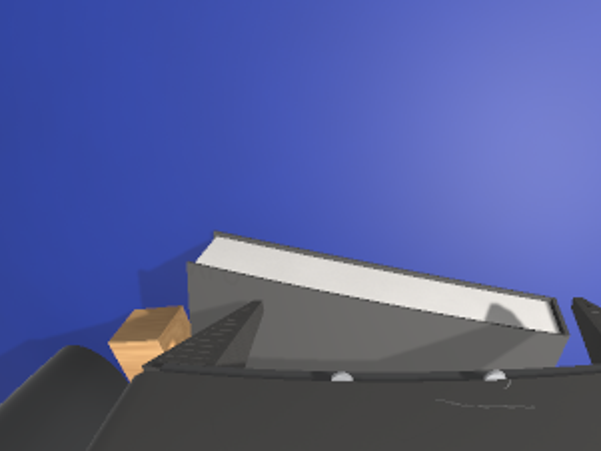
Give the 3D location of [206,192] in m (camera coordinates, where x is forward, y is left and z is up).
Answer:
(0.185, 0.036, 0.013)

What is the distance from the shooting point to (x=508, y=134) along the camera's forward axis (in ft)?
0.483

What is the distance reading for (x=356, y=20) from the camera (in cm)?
14.5

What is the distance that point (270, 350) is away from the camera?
0.177m

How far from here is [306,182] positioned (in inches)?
6.80

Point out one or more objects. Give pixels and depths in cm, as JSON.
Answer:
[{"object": "cup", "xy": [32, 446], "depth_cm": 17.7}, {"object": "block", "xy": [148, 336], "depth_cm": 19.4}]

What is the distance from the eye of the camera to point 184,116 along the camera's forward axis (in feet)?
0.570

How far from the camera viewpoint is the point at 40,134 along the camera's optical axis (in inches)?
7.63

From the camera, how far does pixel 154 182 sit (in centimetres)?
18.9

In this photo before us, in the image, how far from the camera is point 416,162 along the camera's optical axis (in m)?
0.160
